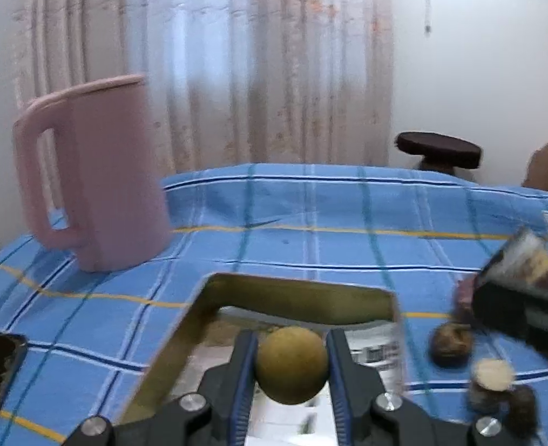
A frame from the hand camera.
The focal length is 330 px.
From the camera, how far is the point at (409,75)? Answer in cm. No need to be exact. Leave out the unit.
226
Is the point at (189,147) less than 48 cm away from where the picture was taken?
no
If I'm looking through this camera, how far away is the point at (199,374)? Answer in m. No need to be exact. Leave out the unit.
0.22
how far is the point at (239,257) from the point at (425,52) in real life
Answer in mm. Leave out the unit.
2531
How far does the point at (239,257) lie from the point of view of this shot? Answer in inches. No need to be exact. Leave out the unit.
15
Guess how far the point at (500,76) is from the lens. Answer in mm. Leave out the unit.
1857
